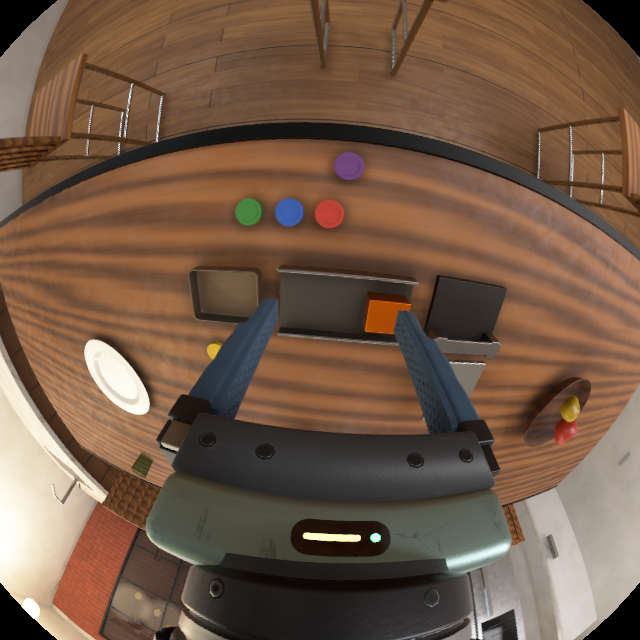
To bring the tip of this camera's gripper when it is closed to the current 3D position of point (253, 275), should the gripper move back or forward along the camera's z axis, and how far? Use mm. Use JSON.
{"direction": "forward", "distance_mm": 207}

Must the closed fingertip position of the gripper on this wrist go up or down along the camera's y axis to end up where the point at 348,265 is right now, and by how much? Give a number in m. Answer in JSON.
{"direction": "up", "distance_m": 0.077}

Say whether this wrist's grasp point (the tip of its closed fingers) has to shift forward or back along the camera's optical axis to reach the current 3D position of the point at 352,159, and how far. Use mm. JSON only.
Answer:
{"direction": "forward", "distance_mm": 116}

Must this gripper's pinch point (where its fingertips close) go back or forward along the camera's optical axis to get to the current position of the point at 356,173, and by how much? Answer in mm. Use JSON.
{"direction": "forward", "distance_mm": 124}

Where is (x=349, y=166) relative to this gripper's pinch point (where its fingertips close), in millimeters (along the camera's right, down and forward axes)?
(28, -202, 121)

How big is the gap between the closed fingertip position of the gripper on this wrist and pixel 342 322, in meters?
0.223

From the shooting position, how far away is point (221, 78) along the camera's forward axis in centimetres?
79.6

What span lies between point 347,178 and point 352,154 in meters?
0.035

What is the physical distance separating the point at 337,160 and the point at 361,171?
0.035 metres

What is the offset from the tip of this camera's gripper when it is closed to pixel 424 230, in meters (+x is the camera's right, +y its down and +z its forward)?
(0.141, -0.128, 0.160)

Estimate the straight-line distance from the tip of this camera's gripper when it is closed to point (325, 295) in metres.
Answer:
0.206

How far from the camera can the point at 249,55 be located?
73.1 cm

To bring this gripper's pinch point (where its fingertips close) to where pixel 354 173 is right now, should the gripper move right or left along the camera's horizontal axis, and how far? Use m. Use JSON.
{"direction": "right", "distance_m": 0.034}

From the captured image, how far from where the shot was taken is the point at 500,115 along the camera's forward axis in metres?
0.764

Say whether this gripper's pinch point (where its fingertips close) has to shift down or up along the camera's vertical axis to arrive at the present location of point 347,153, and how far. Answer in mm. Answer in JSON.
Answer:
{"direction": "up", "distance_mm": 218}

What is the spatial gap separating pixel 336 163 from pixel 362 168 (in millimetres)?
35

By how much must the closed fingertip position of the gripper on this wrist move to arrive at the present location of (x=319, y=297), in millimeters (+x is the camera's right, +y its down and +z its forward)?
(-13, -31, 205)

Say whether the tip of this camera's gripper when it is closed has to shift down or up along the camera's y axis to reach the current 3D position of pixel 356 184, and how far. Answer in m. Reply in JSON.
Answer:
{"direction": "up", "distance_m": 0.184}

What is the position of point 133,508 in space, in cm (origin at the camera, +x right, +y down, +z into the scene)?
(-108.4, 109.5, 85.8)

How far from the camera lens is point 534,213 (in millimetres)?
286
